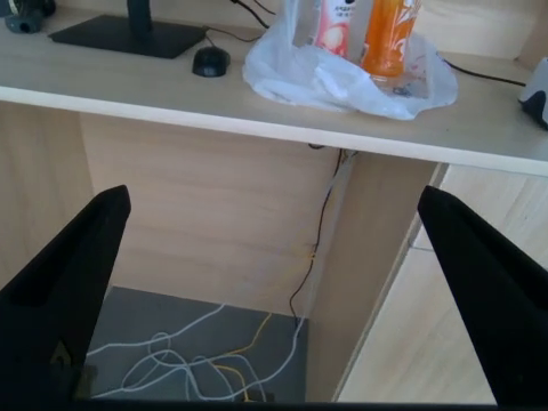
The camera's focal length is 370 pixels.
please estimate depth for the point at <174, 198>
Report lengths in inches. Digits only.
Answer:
44.6
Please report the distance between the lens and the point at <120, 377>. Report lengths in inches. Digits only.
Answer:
45.4
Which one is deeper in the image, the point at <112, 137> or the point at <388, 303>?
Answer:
point at <112, 137>
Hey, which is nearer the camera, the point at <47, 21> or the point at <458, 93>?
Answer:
point at <458, 93>
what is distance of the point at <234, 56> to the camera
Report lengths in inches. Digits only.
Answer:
26.2
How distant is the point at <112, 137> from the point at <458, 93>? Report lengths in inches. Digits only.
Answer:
33.1
